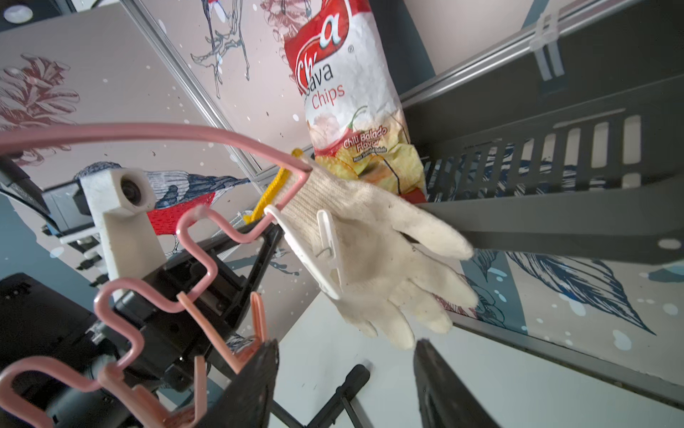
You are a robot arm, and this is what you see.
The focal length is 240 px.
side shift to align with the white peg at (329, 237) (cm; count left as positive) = +1.1
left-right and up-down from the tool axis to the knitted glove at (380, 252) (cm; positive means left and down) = [-3.0, +3.2]
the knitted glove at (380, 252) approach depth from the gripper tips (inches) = 4.1
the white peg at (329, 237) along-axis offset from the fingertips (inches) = 3.6
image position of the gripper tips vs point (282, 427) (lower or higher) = higher
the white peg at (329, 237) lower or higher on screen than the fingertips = higher
